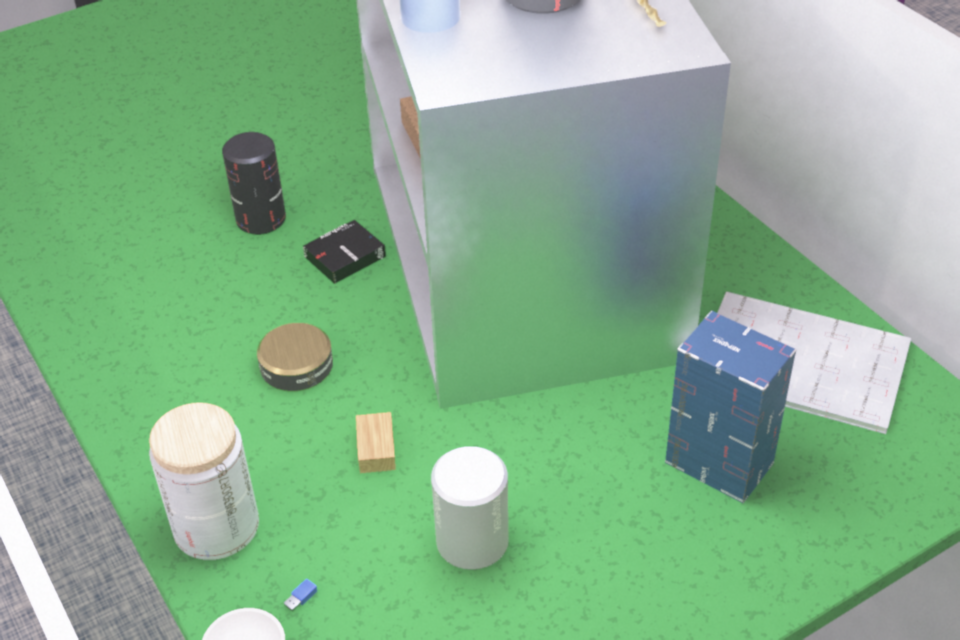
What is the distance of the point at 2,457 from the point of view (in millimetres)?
2676

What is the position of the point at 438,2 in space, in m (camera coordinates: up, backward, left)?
(0.308, -1.280, 0.040)

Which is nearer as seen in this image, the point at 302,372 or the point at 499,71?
the point at 499,71

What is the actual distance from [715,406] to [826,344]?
0.279 meters

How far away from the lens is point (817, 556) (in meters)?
1.330

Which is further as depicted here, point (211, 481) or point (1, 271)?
point (1, 271)

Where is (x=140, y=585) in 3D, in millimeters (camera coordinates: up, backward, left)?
(-491, -2443, 628)

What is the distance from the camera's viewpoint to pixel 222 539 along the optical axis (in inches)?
51.98

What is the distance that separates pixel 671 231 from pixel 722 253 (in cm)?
30.4

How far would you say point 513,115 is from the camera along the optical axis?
1.234 metres

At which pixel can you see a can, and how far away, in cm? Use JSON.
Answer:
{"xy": [295, 357], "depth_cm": 150.2}

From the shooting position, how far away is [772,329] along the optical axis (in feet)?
5.091

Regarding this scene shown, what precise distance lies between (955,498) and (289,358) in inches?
29.04

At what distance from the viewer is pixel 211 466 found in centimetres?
125.2

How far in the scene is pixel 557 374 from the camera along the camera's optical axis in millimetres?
1492

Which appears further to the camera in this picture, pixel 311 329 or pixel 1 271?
pixel 1 271

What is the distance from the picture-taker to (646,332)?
1.478 meters

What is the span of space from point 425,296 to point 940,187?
605 mm
